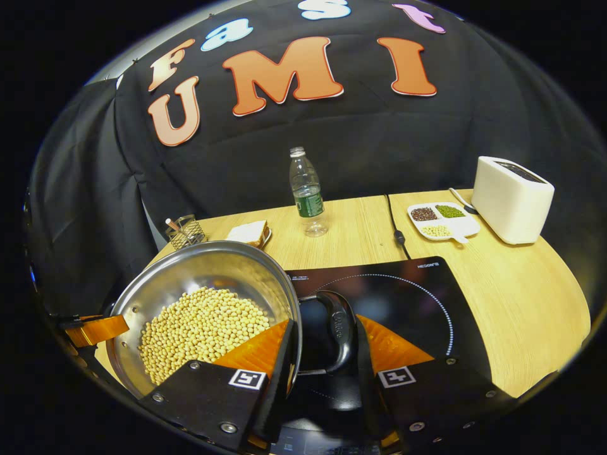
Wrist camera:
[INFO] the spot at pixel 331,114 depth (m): 0.511
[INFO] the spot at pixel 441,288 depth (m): 0.203
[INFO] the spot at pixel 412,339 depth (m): 0.158
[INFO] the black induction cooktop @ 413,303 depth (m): 0.200
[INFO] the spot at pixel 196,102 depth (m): 0.502
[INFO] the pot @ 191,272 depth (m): 0.257
